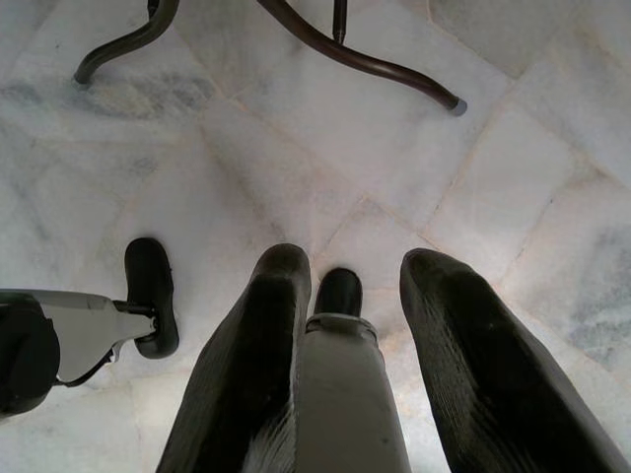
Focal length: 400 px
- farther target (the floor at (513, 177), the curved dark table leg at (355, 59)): floor
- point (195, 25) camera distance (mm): 683
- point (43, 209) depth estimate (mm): 689
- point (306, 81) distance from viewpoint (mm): 668
